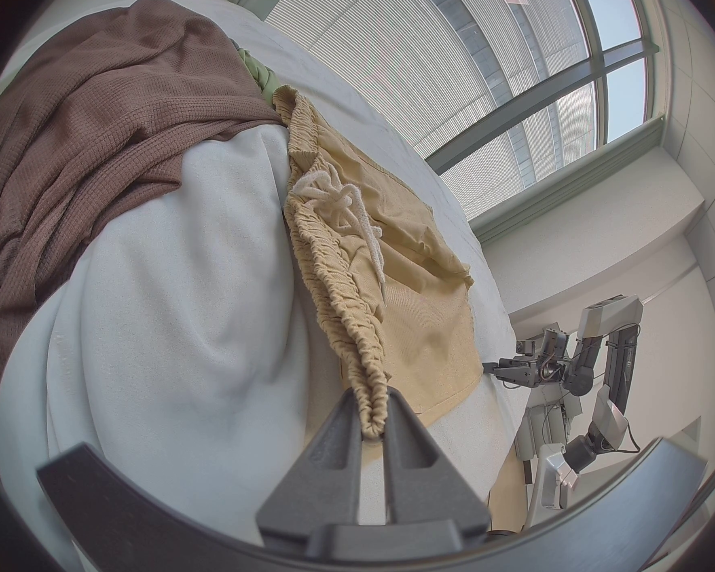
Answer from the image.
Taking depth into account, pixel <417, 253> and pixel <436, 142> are 136.3 centimetres apart.
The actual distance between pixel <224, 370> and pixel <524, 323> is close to 279.8 centimetres.
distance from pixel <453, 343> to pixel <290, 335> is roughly 26.5 centimetres
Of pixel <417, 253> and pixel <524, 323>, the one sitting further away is pixel <524, 323>.
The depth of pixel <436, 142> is 117.0 centimetres.
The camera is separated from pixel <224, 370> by 7.9 centimetres.
